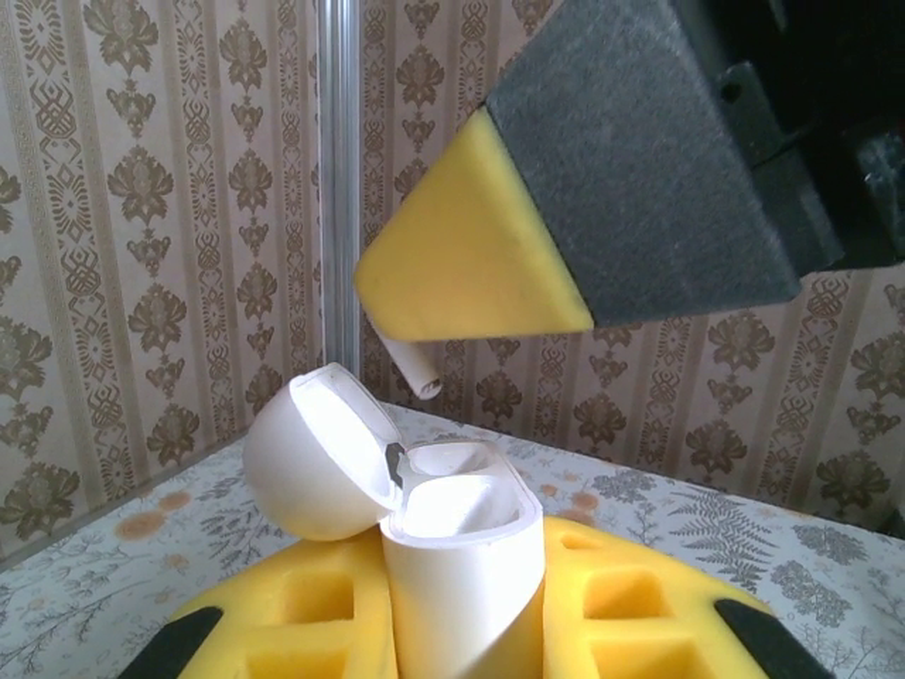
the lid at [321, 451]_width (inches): 0.8
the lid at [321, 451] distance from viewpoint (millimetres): 61
